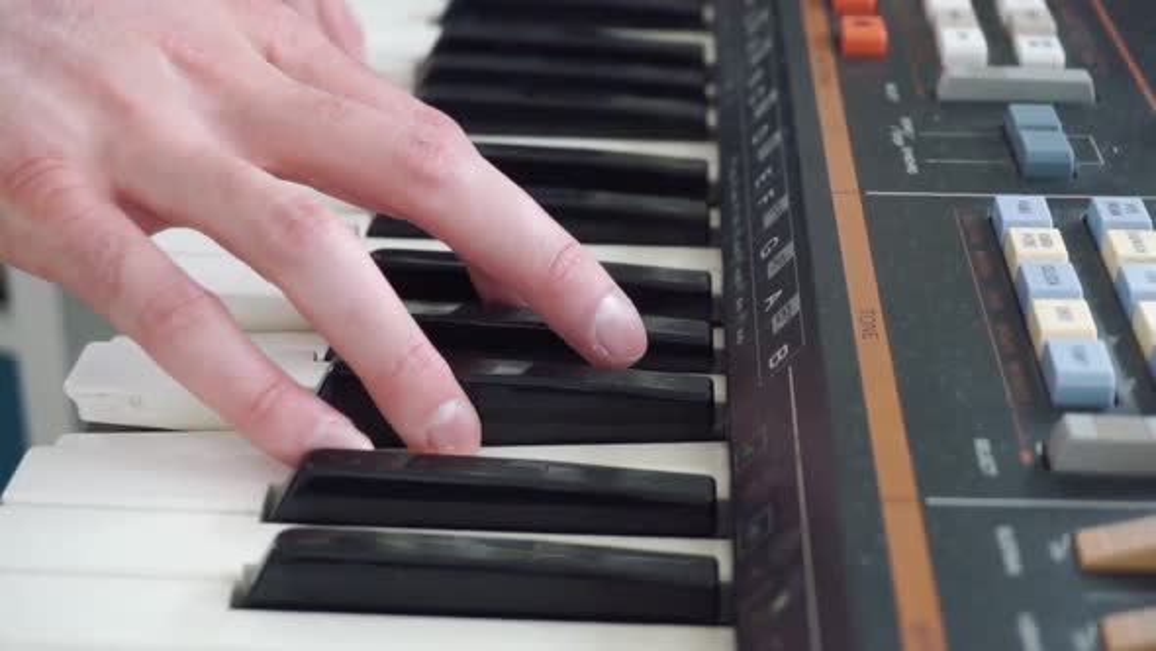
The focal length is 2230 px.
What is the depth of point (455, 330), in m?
0.46
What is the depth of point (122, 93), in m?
0.45
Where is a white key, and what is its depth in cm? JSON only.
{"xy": [153, 389], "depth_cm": 44.3}
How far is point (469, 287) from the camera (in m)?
0.47
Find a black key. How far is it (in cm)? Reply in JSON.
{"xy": [481, 577], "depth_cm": 39.3}
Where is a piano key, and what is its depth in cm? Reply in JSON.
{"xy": [257, 473], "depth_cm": 42.5}
